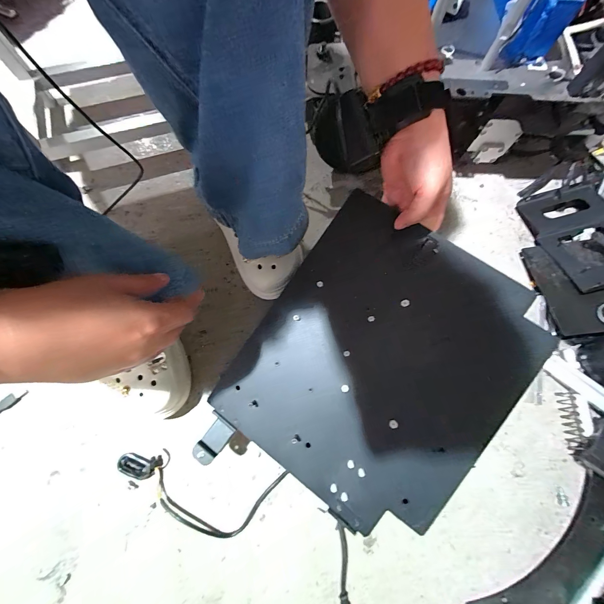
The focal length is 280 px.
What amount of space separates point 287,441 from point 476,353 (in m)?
0.24

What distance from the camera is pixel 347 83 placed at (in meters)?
0.43

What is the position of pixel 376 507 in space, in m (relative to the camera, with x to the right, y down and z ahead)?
(0.084, 0.231, 0.318)

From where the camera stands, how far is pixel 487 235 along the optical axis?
0.55 metres

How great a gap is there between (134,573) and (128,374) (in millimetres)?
262

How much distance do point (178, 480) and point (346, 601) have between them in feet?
0.90

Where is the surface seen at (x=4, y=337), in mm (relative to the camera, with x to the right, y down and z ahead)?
(-162, 19, 155)

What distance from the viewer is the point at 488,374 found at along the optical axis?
31.5 centimetres

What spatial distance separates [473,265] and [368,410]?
0.686 feet

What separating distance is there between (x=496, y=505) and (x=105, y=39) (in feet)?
4.58

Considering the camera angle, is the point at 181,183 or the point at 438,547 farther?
the point at 181,183

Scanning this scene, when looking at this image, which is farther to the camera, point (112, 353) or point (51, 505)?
point (51, 505)

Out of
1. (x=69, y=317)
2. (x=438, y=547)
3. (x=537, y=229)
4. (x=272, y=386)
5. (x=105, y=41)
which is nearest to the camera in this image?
(x=69, y=317)

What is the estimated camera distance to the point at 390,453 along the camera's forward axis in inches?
12.63

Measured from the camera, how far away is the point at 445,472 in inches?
12.25

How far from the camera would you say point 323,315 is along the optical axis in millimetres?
352

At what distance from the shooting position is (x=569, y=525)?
0.41 m

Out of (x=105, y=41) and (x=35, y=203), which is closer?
(x=35, y=203)

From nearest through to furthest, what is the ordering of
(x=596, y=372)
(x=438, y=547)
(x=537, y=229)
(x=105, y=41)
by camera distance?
1. (x=438, y=547)
2. (x=596, y=372)
3. (x=537, y=229)
4. (x=105, y=41)

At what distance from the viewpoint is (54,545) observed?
0.38 m

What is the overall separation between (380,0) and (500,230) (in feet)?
1.50

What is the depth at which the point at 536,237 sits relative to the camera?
0.53 m

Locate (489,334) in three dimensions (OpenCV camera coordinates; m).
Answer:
(0.211, 0.037, 0.319)
